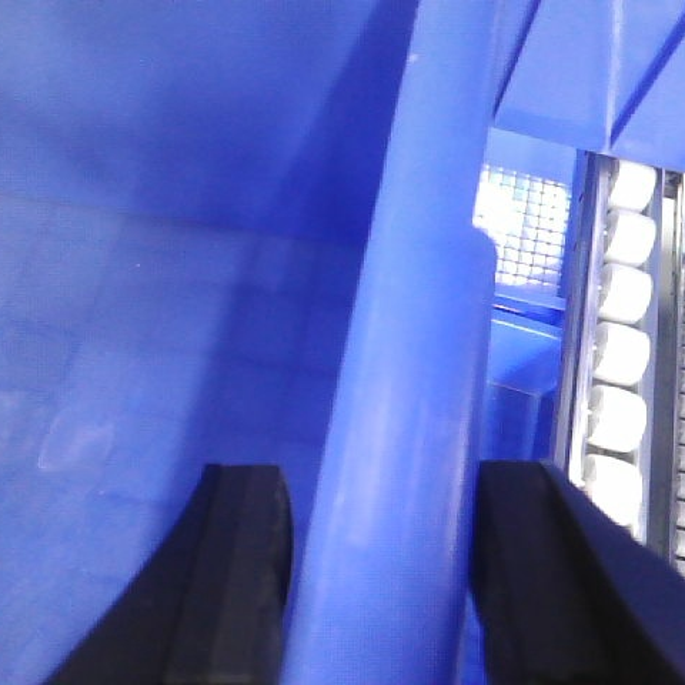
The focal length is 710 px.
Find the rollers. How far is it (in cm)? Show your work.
Location: (618, 357)
Opposite edges: (593, 342), (652, 346)
Span in pixels = √((652 - 593)² + (346 - 342)²) = 59 px
True span ≈ 3.0 cm
Depth = focal length × true span / span in pixels = 710 × 3.0 / 59 = 36.1 cm
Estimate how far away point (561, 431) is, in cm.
37.4
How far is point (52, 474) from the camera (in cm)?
26.9
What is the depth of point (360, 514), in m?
0.10
